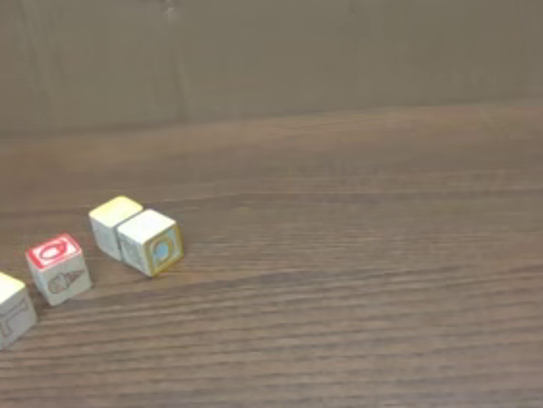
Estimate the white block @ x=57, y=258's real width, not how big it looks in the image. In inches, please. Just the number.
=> 1.3
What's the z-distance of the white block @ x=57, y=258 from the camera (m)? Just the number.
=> 0.407
